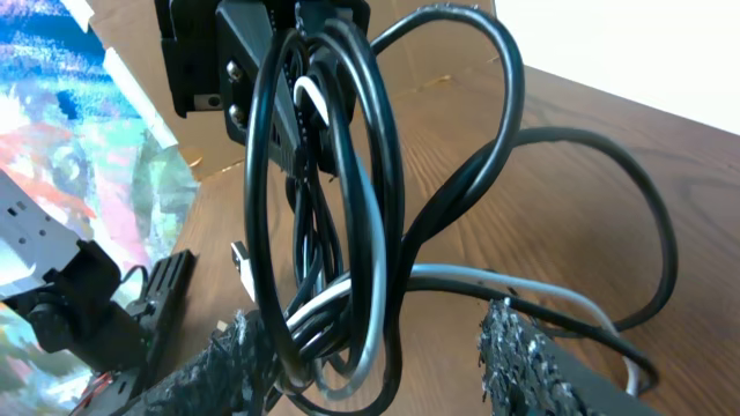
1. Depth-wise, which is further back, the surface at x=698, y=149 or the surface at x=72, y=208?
The surface at x=72, y=208, I'd say.
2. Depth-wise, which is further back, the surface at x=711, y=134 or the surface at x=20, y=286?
The surface at x=711, y=134, I'd say.
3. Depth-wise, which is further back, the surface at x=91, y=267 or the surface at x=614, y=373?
The surface at x=91, y=267, I'd say.
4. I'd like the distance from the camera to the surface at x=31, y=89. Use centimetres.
The depth is 79.7 cm.
